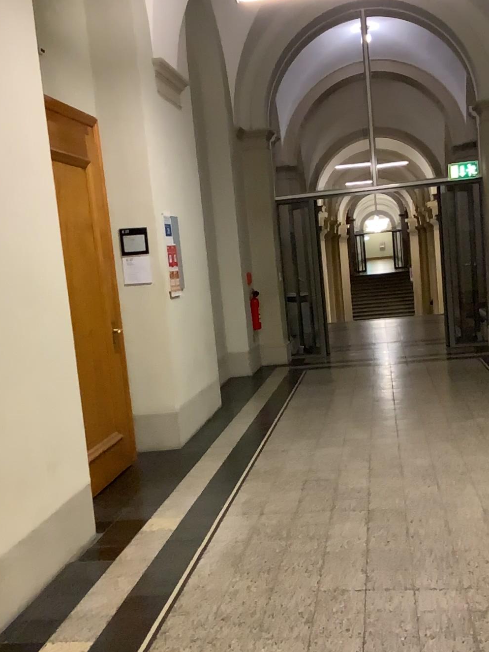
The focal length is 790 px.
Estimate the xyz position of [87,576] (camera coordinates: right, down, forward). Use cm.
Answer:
(-74, 117, 368)

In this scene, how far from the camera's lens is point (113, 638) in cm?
301

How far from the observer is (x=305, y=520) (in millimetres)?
4156

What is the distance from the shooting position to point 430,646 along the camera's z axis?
2738 millimetres

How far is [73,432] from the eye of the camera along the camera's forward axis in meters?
4.05

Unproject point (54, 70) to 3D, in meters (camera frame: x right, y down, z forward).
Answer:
(-1.01, -1.36, 4.23)

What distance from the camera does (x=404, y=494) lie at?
14.5ft

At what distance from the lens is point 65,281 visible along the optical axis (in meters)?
4.70

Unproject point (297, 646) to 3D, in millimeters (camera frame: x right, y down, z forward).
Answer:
(195, 1168, 2840)

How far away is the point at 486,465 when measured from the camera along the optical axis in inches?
188

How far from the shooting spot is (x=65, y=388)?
404 centimetres

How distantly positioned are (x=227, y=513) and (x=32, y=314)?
62.3 inches

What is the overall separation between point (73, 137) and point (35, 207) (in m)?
0.67

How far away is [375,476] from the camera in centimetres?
481
